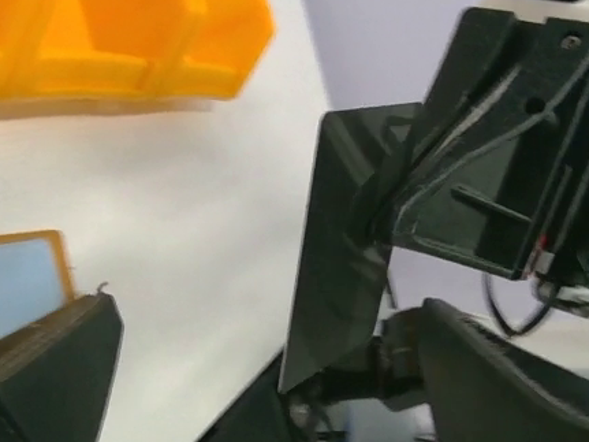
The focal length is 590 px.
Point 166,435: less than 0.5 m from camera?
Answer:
yes
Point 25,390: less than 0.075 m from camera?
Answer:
no
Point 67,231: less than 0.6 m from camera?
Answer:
yes
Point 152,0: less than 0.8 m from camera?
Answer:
yes
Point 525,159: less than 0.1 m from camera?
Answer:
no
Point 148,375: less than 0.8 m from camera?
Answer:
yes
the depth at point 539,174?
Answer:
0.230 m
